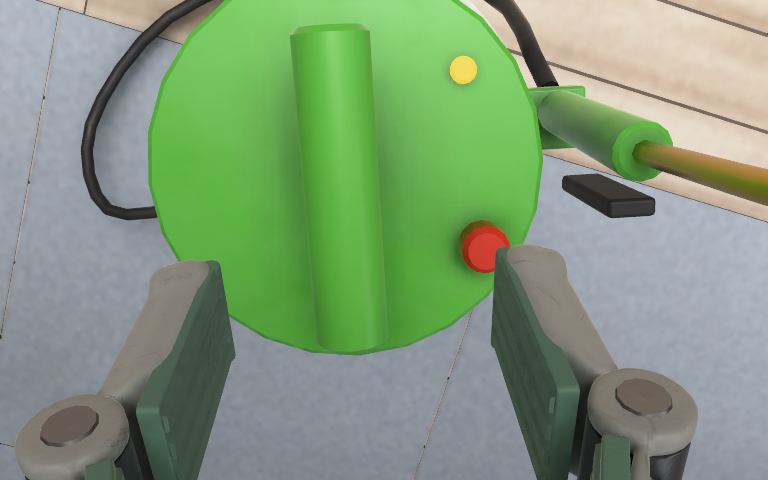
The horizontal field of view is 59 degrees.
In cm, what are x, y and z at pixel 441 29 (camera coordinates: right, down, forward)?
(2.1, -7.6, 24.5)

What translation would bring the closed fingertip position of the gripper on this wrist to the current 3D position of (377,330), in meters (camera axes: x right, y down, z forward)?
(0.002, 0.010, 0.081)

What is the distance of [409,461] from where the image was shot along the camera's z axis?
817mm

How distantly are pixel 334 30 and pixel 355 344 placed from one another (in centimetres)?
9.4

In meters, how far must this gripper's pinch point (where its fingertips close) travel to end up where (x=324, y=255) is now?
0.075

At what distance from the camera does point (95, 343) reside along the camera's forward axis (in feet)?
2.530

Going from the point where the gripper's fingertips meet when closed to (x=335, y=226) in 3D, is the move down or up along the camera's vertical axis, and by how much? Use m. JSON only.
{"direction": "up", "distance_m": 0.023}

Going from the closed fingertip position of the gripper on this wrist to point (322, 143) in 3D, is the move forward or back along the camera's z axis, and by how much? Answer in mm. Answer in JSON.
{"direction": "forward", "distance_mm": 63}

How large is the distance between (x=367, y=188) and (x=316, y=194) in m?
0.015

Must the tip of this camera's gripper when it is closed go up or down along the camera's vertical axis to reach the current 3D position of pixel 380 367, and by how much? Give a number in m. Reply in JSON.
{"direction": "down", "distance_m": 0.128}

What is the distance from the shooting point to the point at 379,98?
0.822 feet

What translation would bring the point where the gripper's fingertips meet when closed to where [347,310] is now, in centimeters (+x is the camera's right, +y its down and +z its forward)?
(-0.7, 0.3, 7.5)

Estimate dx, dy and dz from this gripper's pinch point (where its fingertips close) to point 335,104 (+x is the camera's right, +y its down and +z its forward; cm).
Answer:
(-0.9, -5.8, 6.0)

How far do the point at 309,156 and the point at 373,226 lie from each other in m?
0.029

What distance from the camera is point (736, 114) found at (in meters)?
0.728

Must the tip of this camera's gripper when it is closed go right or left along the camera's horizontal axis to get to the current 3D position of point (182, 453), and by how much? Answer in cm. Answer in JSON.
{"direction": "left", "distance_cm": 2.8}

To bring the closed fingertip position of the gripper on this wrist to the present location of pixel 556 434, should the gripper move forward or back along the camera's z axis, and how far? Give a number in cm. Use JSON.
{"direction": "back", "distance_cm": 2.9}

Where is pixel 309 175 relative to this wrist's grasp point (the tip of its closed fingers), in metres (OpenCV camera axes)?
(-0.018, -0.038, 0.069)

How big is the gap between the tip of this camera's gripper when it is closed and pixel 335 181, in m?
0.075

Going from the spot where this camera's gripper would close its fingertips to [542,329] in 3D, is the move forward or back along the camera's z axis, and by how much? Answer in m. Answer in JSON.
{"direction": "back", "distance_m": 0.020}
